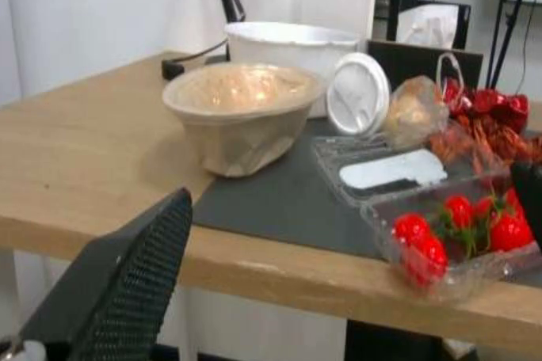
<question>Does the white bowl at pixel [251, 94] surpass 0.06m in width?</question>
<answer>yes</answer>
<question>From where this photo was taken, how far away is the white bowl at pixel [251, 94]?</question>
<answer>about 0.465m</answer>
